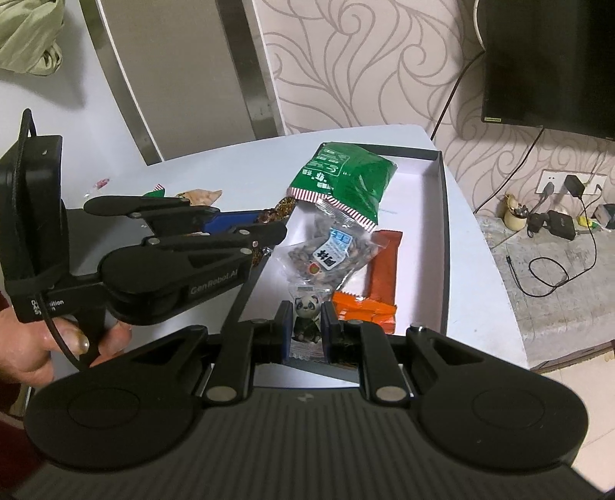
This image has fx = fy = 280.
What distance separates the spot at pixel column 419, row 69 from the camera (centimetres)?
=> 49.0 centimetres
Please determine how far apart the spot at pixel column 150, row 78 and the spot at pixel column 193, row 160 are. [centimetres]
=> 23.4 centimetres
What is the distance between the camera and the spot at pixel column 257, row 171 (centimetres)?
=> 44.7 centimetres
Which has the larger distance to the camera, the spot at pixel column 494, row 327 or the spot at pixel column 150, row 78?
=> the spot at pixel column 150, row 78
